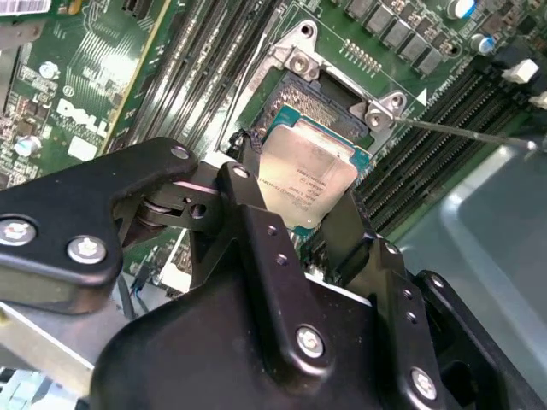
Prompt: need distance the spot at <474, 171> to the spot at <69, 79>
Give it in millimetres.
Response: about 220 millimetres

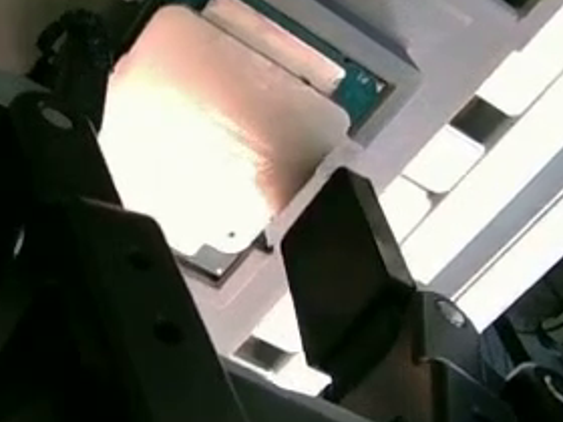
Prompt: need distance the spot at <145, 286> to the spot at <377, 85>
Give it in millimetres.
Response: about 77 millimetres

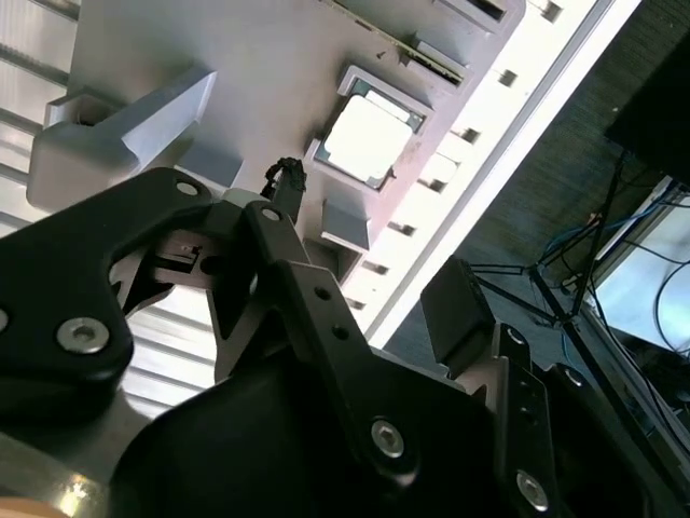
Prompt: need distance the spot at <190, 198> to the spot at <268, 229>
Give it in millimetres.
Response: about 20 millimetres

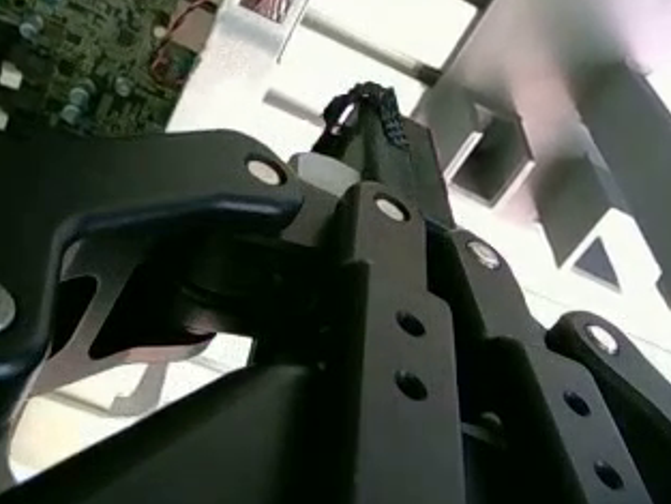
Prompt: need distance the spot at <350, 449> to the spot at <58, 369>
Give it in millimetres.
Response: about 41 millimetres

